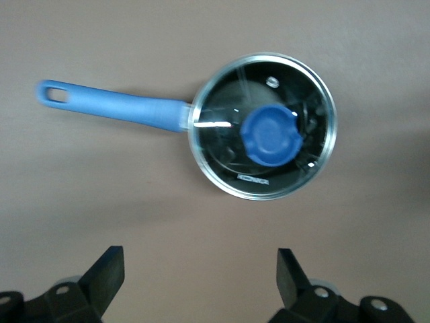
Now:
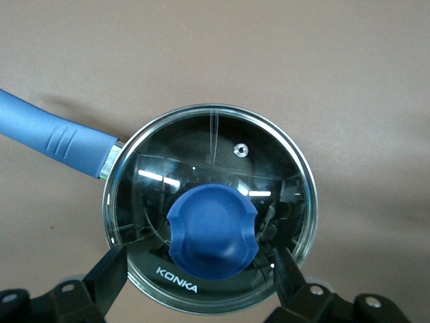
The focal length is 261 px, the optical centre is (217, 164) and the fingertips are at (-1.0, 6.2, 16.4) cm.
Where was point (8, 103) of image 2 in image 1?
[108, 96]
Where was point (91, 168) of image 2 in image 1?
[175, 125]
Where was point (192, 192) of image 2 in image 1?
[252, 116]
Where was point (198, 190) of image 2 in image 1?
[255, 114]
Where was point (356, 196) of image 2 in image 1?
[364, 96]
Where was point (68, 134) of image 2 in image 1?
[157, 106]
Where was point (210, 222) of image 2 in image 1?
[267, 131]
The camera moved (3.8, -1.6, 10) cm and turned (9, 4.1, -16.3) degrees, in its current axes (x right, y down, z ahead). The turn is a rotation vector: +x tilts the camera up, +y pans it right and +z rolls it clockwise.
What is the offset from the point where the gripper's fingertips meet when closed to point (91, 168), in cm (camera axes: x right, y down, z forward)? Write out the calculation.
Match in image 1: (175, 125)
Lens distortion: small
Without the rotation = (175, 125) rotated by (-9, -4.1, 16.3) degrees = (163, 153)
Parallax in x = 163 - 91 = 72 px
Pixels from centre = 163 - 217 = -54 px
Depth = (focal length · move right - pixels from centre · move ahead) / parallax = (261 · 3.8 - (-54) · 10) / 72 = (991.8 - (-540)) / 72 = 1531.8 / 72 = 21.3 cm
Right of the camera = (x - centre x) · depth / focal length = (91 - 217) · 21.3 / 261 = -10.3 cm
Down from the camera = (y - centre y) · depth / focal length = (168 - 164) · 21.3 / 261 = 0.3 cm
From the fingertips = (right, down, depth) - fingertips = (-10.3, 0.3, 21.3) - (-1.0, 6.2, 16.4) = (-9.3, -5.9, 4.9) cm
Between the fingers? no
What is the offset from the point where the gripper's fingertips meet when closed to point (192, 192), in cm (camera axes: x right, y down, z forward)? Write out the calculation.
Match in image 1: (252, 116)
Lens distortion: small
Without the rotation = (252, 116) rotated by (-9, -4.1, 16.3) degrees = (239, 166)
Parallax in x = 239 - 192 = 47 px
Pixels from centre = 239 - 217 = 22 px
Depth = (focal length · move right - pixels from centre · move ahead) / parallax = (261 · 3.8 - 22 · 10) / 47 = (991.8 - 220) / 47 = 771.8 / 47 = 16.4 cm
Right of the camera = (x - centre x) · depth / focal length = (192 - 217) · 16.4 / 261 = -1.6 cm
Down from the camera = (y - centre y) · depth / focal length = (192 - 164) · 16.4 / 261 = 1.8 cm
From the fingertips = (right, down, depth) - fingertips = (-1.6, 1.8, 16.4) - (-1.0, 6.2, 16.4) = (-0.6, -4.4, 0.0) cm
Between the fingers? no
